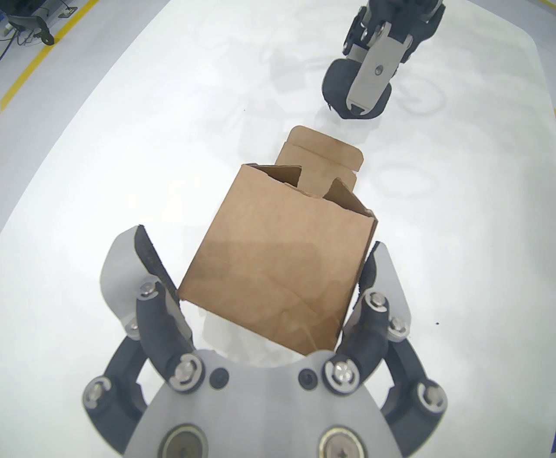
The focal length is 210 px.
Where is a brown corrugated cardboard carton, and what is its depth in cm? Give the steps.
Position in the image: (276, 264)
Edge pixels: (223, 202), (361, 266)
Size in the image = sqrt((361 - 223)^2 + (266 - 202)^2) = 152 px
Real size: about 7.8 cm
Distance = focal length * real size / size in the image = 210 * 7.8 / 152 = 10.8 cm
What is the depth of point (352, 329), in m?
0.075
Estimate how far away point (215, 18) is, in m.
0.264
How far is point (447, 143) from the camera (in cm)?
22.1
